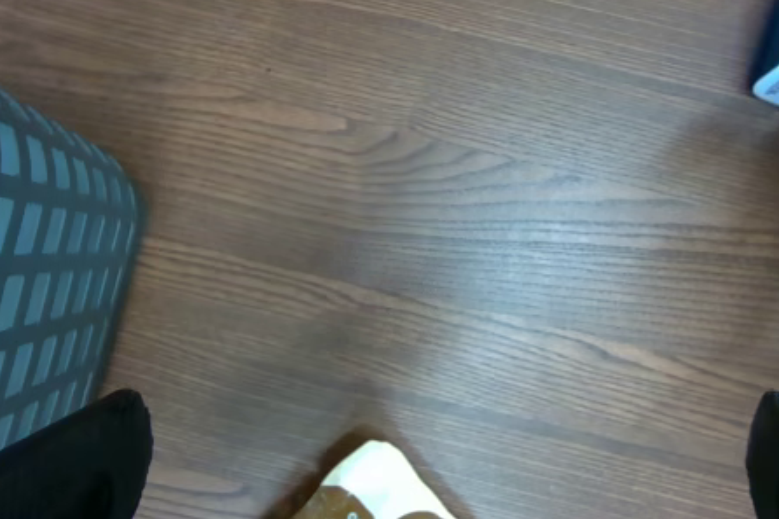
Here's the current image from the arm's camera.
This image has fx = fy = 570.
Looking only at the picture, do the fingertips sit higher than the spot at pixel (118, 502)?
Yes.

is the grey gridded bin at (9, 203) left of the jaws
yes

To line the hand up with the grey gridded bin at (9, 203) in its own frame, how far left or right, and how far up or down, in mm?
186 mm to the left and 27 mm down.

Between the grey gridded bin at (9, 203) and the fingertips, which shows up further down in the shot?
The fingertips.

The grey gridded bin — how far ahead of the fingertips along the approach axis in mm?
Approx. 150 mm.

